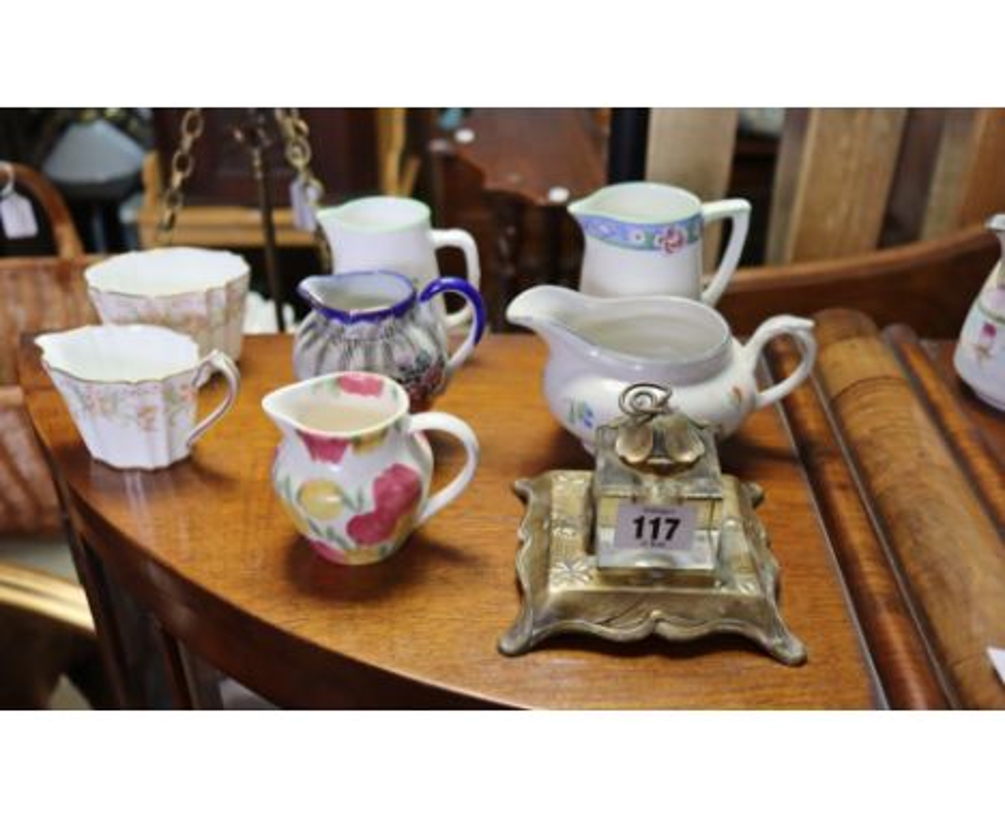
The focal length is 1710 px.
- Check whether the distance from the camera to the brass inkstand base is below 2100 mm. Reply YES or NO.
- YES.
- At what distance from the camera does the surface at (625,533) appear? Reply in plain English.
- It's 892 mm away.
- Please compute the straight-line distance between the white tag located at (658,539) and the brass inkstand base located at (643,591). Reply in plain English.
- Just about 28 mm.
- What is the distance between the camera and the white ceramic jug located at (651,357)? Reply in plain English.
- Close to 993 mm.
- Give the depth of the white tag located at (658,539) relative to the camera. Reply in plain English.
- Roughly 893 mm from the viewpoint.
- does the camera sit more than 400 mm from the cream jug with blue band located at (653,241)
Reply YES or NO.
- YES.
